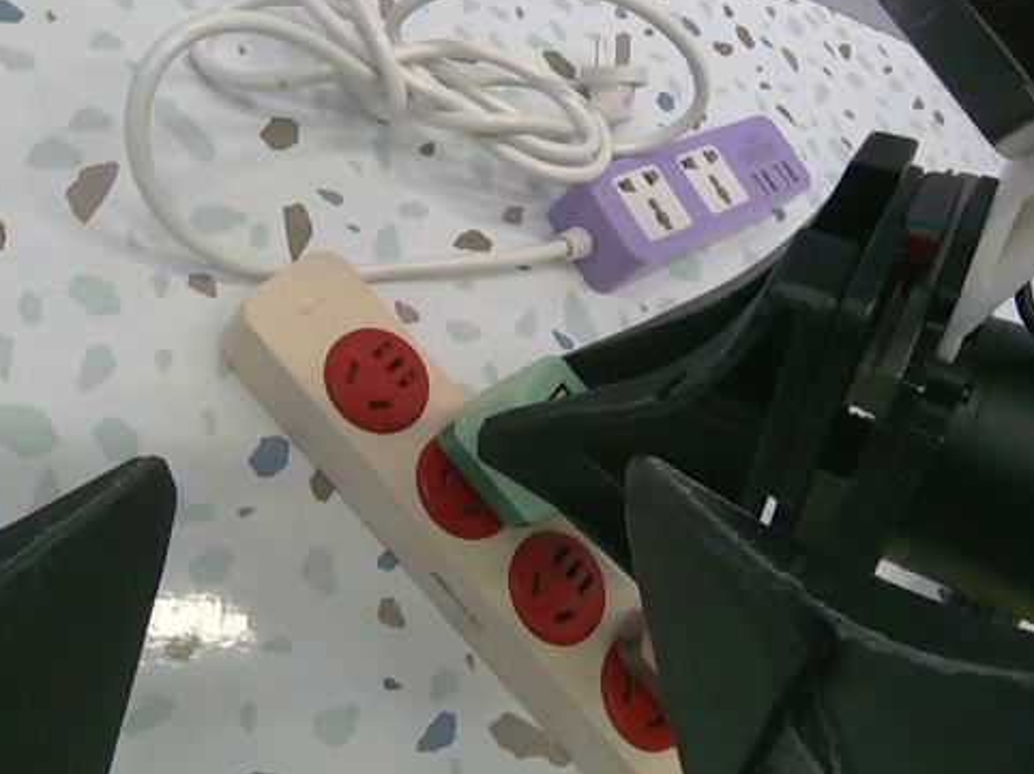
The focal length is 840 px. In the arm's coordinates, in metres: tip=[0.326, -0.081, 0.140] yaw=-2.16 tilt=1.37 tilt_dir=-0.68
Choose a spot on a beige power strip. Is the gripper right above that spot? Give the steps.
Beige power strip: pixel (307, 309)
Spot straight below the gripper: (229, 609)
Offset right in the picture ~ 0.008 m
Offset up in the picture ~ 0.091 m
Picture right, in the arm's axes = (cos(yaw), sin(yaw)) = (cos(-2.16), sin(-2.16)) = (-0.556, -0.831)
Picture up, in the arm's axes = (-sin(yaw), cos(yaw)) = (0.831, -0.556)
Move = offset right * picture right + offset up * picture up = 0.008 * (-0.556, -0.831) + 0.091 * (0.831, -0.556) = (0.071, -0.057) m
Goal = tip + move = (0.326, -0.081) + (0.071, -0.057) = (0.397, -0.138) m
Distance to move = sqrt(0.071**2 + (-0.057)**2) = 0.091 m
Lined up (within 0.02 m)? 0.091 >= 0.02, so no
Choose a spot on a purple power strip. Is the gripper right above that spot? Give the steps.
Purple power strip: pixel (670, 202)
Spot straight below the gripper: (229, 609)
Offset right in the picture ~ 0.171 m
Offset up in the picture ~ 0.190 m
Picture right, in the arm's axes = (cos(yaw), sin(yaw)) = (cos(-2.16), sin(-2.16)) = (-0.556, -0.831)
Picture up, in the arm's axes = (-sin(yaw), cos(yaw)) = (0.831, -0.556)
Move = offset right * picture right + offset up * picture up = 0.171 * (-0.556, -0.831) + 0.190 * (0.831, -0.556) = (0.063, -0.248) m
Goal = tip + move = (0.326, -0.081) + (0.063, -0.248) = (0.389, -0.329) m
Distance to move = sqrt(0.063**2 + (-0.248)**2) = 0.256 m
Lined up (within 0.02 m)? 0.256 >= 0.02, so no
